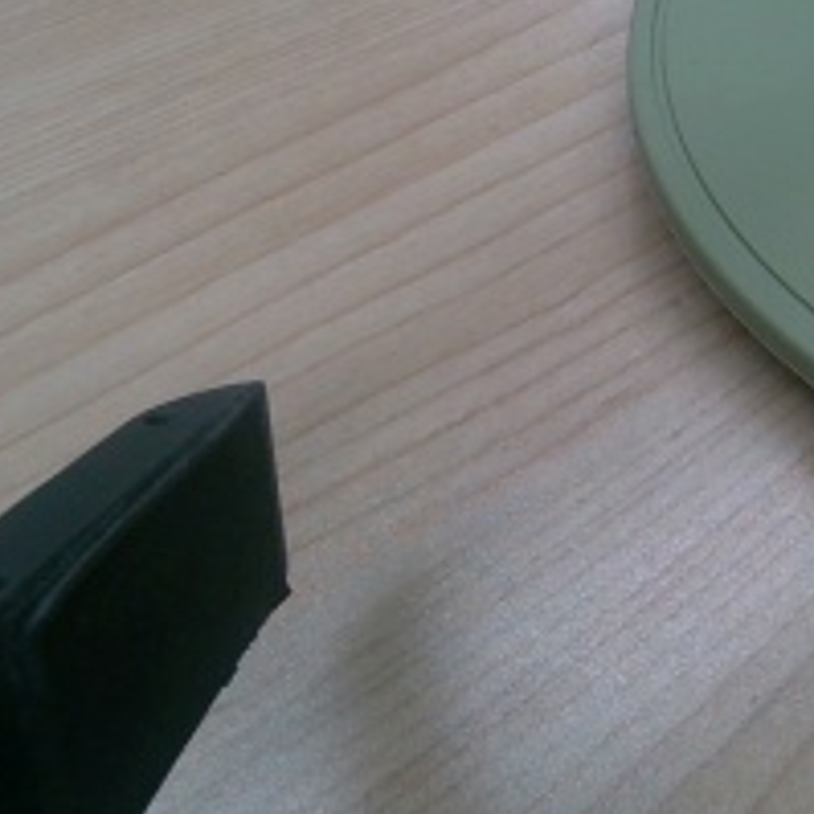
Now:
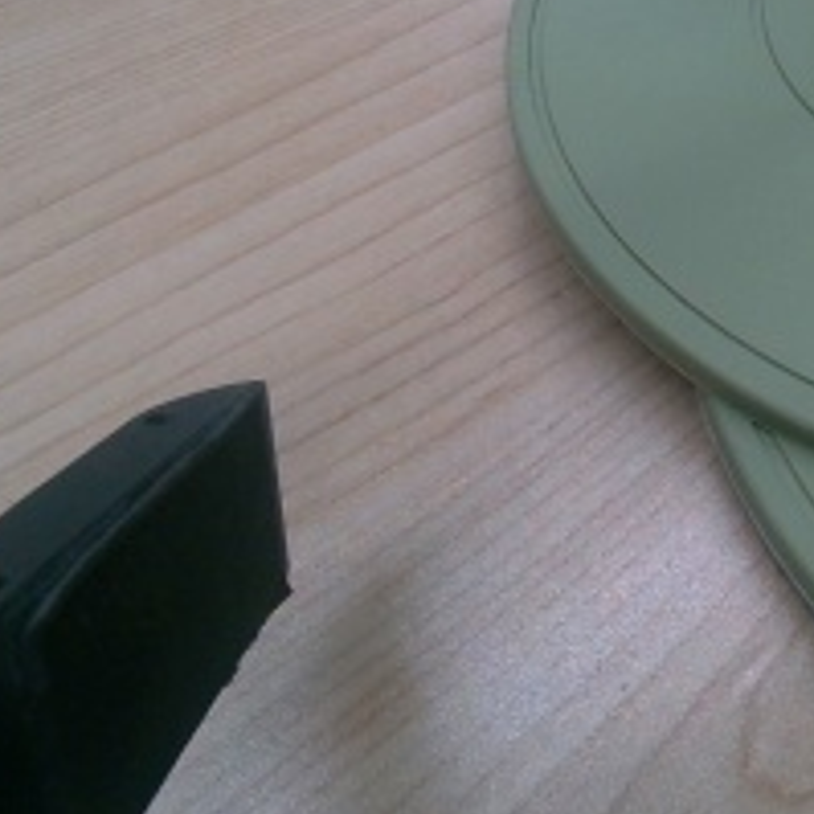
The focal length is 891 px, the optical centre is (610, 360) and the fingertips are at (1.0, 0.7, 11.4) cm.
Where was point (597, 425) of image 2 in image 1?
[722, 433]
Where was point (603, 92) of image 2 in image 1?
[732, 97]
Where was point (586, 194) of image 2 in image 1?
[709, 192]
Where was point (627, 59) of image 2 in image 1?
[755, 64]
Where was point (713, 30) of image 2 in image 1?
out of view
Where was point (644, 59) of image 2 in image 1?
[772, 65]
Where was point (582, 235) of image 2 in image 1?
[704, 233]
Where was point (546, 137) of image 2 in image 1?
[668, 134]
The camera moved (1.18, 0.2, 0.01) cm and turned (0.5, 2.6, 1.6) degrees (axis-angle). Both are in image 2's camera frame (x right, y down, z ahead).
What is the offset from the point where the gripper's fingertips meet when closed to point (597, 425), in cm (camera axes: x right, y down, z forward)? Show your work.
In image 1: (722, 433)
Lens distortion: small
Corrected for the turn = (722, 433) rotated by (-0.5, -2.6, -1.6) degrees = (683, 438)
Shift in x = 683 - 597 = 86 px
Pixels from centre = 683 - 610 = 73 px
Depth = (focal length * move right - pixels from centre * move ahead) / shift = (891 * 1.18 - 73 * 0.01) / 86 = (1051.38 - 0.73) / 86 = 1050.65 / 86 = 12.2 cm
Right of the camera = (x - centre x) * depth / focal length = (597 - 610) * 12.2 / 891 = -0.2 cm
Down from the camera = (y - centre y) * depth / focal length = (425 - 360) * 12.2 / 891 = 0.9 cm
From the fingertips = (right, down, depth) - fingertips = (-0.2, 0.9, 12.2) - (1.0, 0.7, 11.4) = (-1.2, 0.2, 0.8) cm
Between the fingers? maybe
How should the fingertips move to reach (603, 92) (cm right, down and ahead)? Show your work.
In image 1: (732, 97)
Lens distortion: small
Corrected for the turn = (732, 97) rotated by (-0.5, -2.6, -1.6) degrees = (684, 104)
Shift in x = 684 - 603 = 81 px
Pixels from centre = 684 - 610 = 74 px
Depth = (focal length * move right - pixels from centre * move ahead) / shift = (891 * 1.18 - 74 * 0.01) / 81 = (1051.38 - 0.74) / 81 = 1050.64 / 81 = 13.0 cm
Right of the camera = (x - centre x) * depth / focal length = (603 - 610) * 13.0 / 891 = -0.1 cm
Down from the camera = (y - centre y) * depth / focal length = (92 - 360) * 13.0 / 891 = -3.9 cm
From the fingertips = (right, down, depth) - fingertips = (-0.1, -3.9, 13.0) - (1.0, 0.7, 11.4) = (-1.1, -4.6, 1.6) cm
Between the fingers? no
